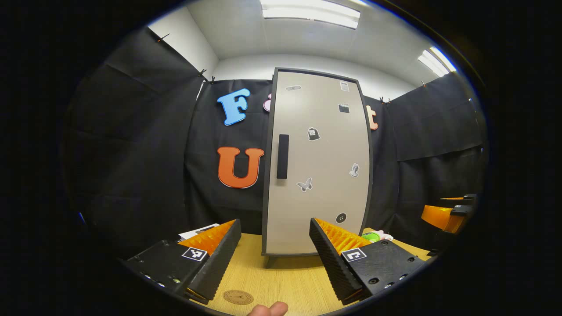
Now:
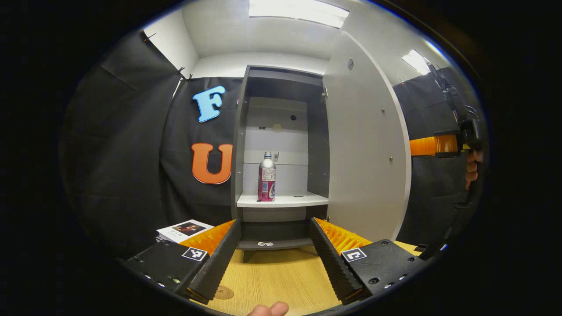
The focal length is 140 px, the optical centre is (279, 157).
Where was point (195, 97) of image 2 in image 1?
[219, 100]
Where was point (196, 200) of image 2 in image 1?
[221, 204]
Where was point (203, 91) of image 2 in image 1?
[228, 93]
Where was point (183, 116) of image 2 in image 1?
[208, 119]
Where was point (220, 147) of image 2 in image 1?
[247, 151]
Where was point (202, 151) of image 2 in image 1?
[228, 154]
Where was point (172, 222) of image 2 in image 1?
[195, 226]
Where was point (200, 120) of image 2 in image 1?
[226, 123]
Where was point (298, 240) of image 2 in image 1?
hidden
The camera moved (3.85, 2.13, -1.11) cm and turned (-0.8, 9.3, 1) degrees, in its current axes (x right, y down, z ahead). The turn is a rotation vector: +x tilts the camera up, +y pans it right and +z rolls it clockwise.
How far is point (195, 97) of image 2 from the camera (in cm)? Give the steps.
In image 1: (219, 100)
Lens distortion: too large to triangulate
Depth by eye: about 88.1 cm
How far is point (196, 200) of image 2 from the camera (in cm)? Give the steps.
In image 1: (221, 204)
Lens distortion: too large to triangulate
Depth by eye: about 74.3 cm
